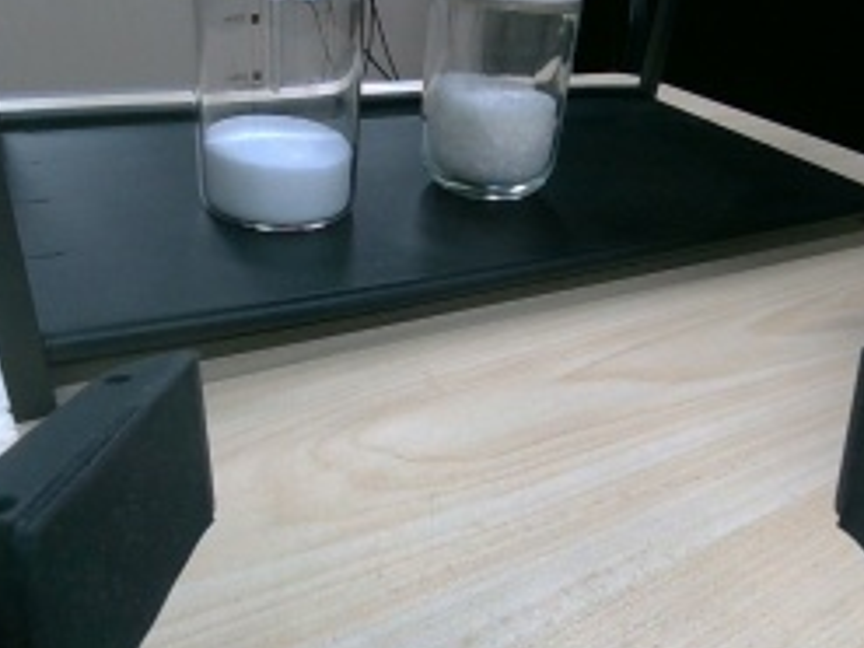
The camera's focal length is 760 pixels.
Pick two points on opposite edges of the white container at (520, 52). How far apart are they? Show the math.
True span ≈ 5.6 cm
Endpoints: (430, 46), (573, 57)
Span in pixels = sqrt((573 - 430)^2 + (57 - 46)^2) = 143 px
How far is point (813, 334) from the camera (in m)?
0.276
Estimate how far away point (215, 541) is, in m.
0.165
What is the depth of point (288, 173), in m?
0.264
